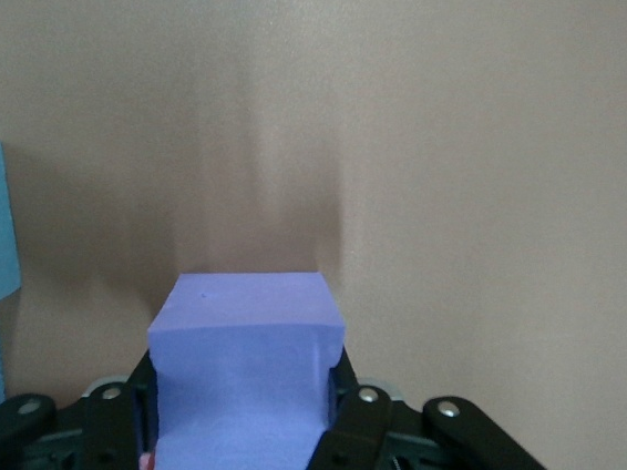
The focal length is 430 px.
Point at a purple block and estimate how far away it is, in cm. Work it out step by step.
Pixel: (246, 345)
Opposite edges: (157, 371), (328, 371)
Apparent size = 328 − 157 = 171 px
Physical size ≈ 5.2 cm
Distance = focal length × physical size / apparent size = 430 × 5.2 / 171 = 13.1 cm
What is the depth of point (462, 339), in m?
0.195
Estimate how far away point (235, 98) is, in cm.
17.0
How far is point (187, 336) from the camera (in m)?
0.128
